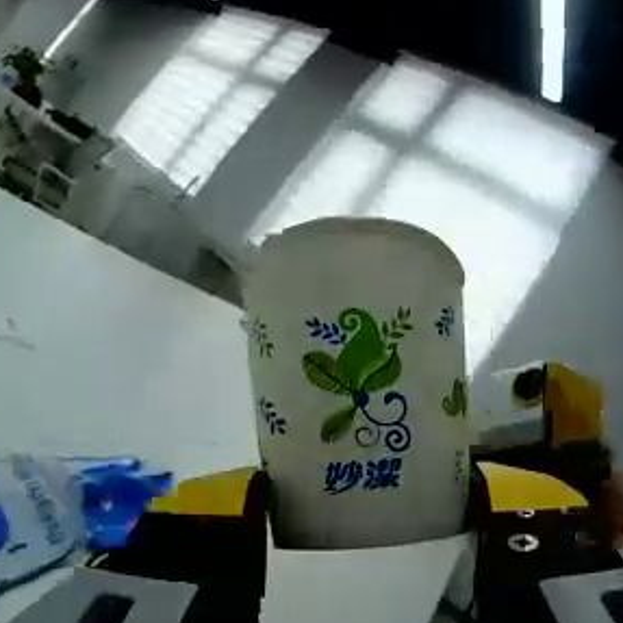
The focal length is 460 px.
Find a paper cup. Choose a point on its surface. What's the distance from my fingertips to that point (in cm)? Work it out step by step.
Where the fingertips would meet: pixel (358, 445), depth ≈ 12.4 cm
Paper cup: pixel (354, 298), depth ≈ 9.8 cm
Forward = object depth - fingertip depth = 9.8 - 12.4 = -2.6 cm
Right of the fingertips ≈ 0.0 cm
Down from the fingertips ≈ -4.4 cm
Straight-line distance = √(forward² + right² + down²) = √((-2.6)² + 0.0² + (-4.4)²) = 5.1 cm
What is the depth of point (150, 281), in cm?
113.0
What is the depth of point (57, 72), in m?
4.929
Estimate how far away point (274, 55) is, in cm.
364.0
